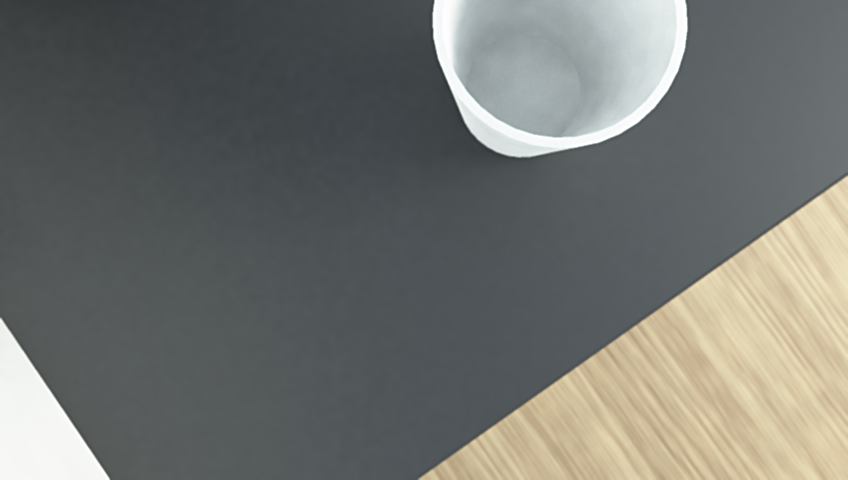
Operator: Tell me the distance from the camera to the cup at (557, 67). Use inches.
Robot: It's 14.6 inches away.
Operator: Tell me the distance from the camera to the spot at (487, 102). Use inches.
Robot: It's 14.6 inches away.
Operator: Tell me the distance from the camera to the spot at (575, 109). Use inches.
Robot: It's 14.6 inches away.
